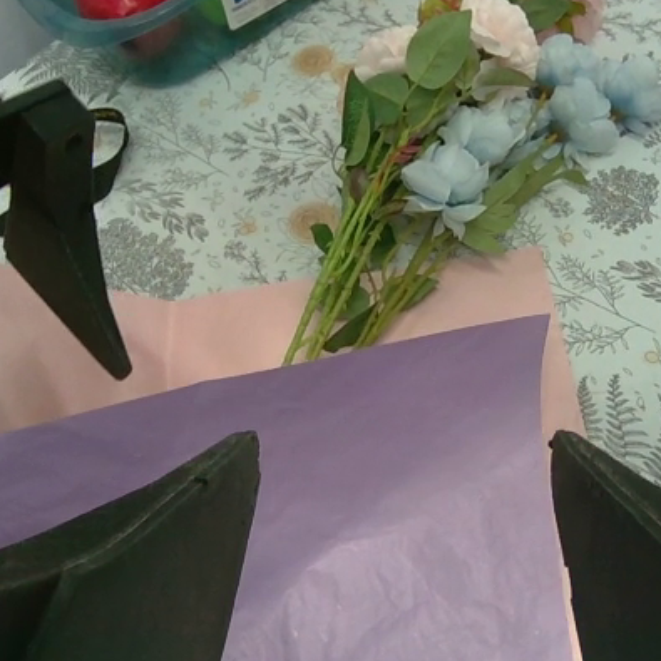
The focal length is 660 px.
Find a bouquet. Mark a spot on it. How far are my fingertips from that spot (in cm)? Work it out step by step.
Where the fingertips would meet: pixel (402, 445), depth ≈ 14.9 cm
Bouquet: pixel (484, 102), depth ≈ 45.6 cm
Ahead = object depth - fingertip depth = 45.6 - 14.9 = 30.7 cm
Right of the fingertips ≈ 5.4 cm
Down from the fingertips ≈ -19.8 cm
Total distance = √(ahead² + right² + down²) = √(30.7² + 5.4² + (-19.8)²) = 36.9 cm
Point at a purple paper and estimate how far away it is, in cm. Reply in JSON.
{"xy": [399, 628], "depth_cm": 37.0}
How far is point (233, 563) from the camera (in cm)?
12.9
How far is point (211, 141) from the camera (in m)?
0.56
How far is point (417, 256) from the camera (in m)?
0.46
